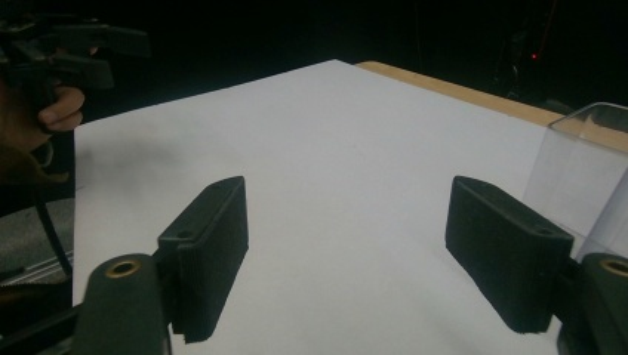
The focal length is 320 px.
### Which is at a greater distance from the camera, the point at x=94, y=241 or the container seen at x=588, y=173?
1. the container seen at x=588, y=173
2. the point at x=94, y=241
2

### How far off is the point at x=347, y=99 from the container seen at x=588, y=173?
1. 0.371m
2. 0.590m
1

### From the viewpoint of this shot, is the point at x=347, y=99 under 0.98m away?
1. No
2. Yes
2

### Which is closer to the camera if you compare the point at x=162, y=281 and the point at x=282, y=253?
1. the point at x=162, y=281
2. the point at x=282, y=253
1

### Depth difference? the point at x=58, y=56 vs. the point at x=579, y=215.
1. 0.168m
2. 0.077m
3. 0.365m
2

